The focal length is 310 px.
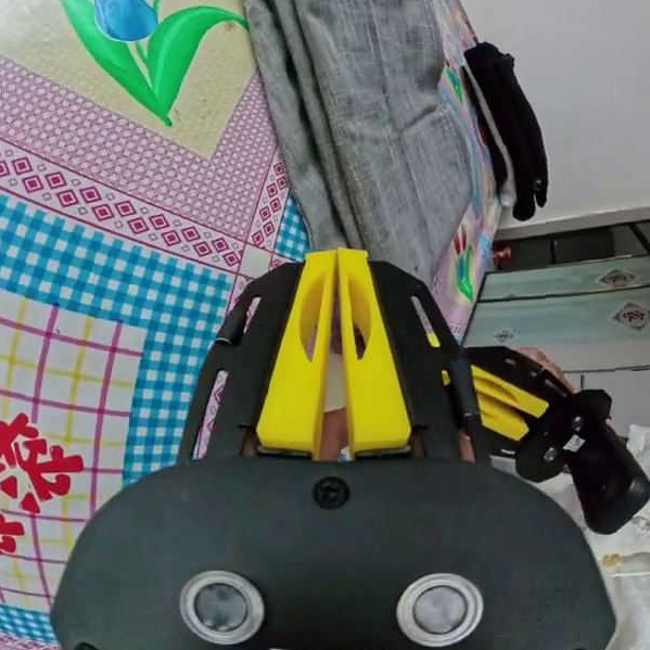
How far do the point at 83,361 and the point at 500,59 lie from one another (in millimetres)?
1037

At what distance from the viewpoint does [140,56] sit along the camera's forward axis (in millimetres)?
104

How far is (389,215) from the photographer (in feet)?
0.667

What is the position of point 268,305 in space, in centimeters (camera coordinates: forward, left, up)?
(9.7, 1.8, 0.6)

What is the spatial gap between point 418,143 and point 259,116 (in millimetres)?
157

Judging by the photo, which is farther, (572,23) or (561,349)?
(561,349)

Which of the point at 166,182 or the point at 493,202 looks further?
the point at 493,202

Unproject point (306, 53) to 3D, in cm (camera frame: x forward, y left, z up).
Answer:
(14.5, 1.5, 17.1)

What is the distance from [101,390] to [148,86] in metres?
0.152

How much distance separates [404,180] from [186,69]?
0.586 feet

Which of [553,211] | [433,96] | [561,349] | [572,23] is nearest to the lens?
[433,96]

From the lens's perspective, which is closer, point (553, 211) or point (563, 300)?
point (553, 211)

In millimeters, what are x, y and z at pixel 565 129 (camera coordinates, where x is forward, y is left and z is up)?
(865, -1043, 781)

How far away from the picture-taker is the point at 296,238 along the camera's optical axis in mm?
195

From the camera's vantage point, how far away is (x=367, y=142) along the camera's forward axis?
7.17 inches

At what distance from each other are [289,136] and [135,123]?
9.6 cm

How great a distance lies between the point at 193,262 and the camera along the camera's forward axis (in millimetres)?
146

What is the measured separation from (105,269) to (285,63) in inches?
6.64

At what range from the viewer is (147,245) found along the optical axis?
128 millimetres

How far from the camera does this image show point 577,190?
992 millimetres

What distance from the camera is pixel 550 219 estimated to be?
1.156m

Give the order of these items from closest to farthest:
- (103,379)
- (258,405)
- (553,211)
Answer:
(258,405)
(103,379)
(553,211)

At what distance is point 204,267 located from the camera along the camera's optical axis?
151 mm
